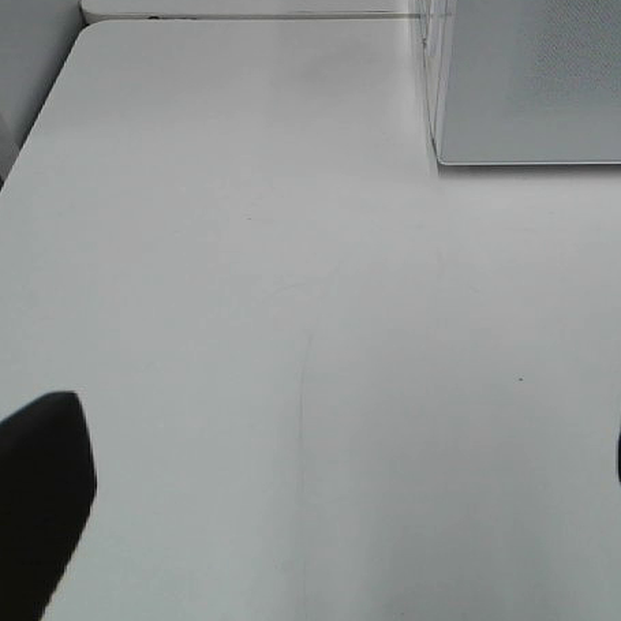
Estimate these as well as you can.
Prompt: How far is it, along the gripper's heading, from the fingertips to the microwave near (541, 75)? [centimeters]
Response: 38 cm

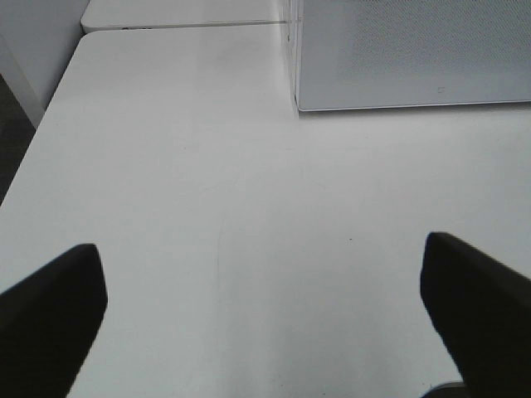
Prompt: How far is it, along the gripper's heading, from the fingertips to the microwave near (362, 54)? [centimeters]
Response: 40 cm

